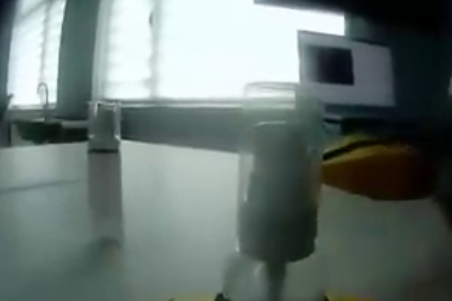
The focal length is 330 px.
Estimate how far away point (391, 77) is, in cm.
100.3
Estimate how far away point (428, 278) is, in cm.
21.2
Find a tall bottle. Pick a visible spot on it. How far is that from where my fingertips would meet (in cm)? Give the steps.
Where the fingertips would meet: at (246, 283), depth ≈ 12.4 cm
Tall bottle: at (273, 284), depth ≈ 8.8 cm
Ahead = object depth − fingertip depth = 8.8 − 12.4 = -3.6 cm
Right of the fingertips ≈ 0.8 cm
Down from the fingertips ≈ -1.4 cm
Distance = √(ahead² + right² + down²) = √((-3.6)² + 0.8² + (-1.4)²) = 3.9 cm
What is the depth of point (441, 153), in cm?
16.2
